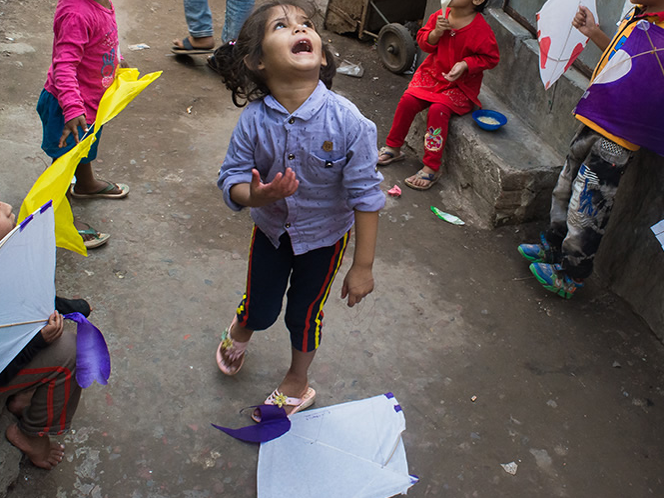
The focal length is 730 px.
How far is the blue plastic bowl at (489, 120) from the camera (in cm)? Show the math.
Opposite edges: (472, 117), (507, 121)
Physical size ≈ 18.7 cm
Apparent size = √((507 − 472)² + (121 − 117)²) = 35 px
Distance = focal length × physical size / apparent size = 730 × 18.7 / 35 = 390.0 cm
